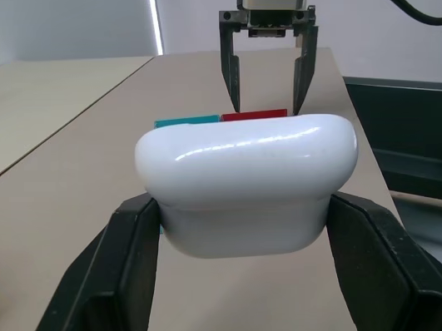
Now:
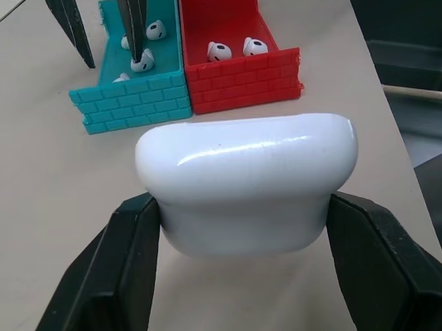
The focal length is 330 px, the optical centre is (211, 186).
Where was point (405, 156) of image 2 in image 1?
hidden
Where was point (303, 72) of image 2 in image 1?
hidden
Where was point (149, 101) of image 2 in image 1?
hidden
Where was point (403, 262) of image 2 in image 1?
on the gripper
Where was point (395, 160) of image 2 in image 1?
hidden
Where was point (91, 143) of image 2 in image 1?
hidden
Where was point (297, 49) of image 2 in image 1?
hidden
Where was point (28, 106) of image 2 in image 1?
[85, 208]
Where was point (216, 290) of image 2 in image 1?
out of view
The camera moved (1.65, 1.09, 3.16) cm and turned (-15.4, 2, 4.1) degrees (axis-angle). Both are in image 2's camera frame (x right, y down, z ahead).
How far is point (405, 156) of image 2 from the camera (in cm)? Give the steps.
Same point in image 1: hidden, so can't triangulate
Estimated depth: about 16.8 cm
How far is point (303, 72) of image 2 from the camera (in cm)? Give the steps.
Same point in image 1: hidden, so can't triangulate
Estimated depth: about 22.5 cm
